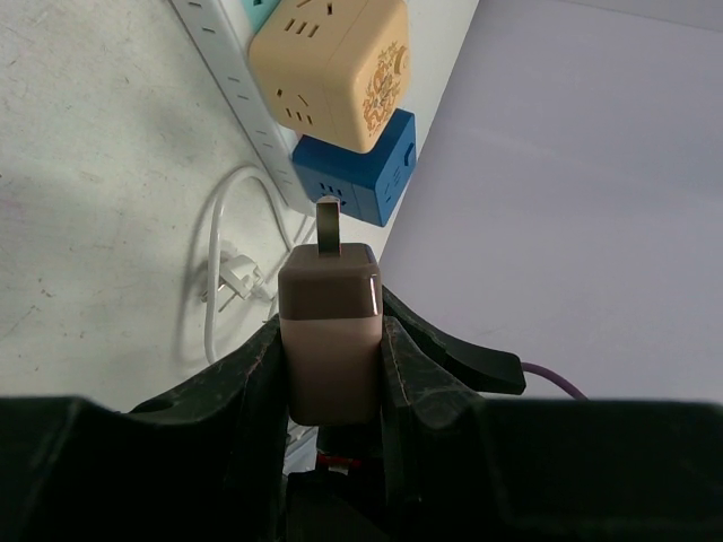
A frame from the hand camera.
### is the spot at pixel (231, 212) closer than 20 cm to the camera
No.

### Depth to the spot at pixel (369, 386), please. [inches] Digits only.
3.4

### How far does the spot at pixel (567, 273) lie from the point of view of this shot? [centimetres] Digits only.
67.8

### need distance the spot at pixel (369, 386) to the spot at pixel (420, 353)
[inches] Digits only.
1.0

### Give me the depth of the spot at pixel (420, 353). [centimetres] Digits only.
10.7

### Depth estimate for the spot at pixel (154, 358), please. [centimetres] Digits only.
27.5

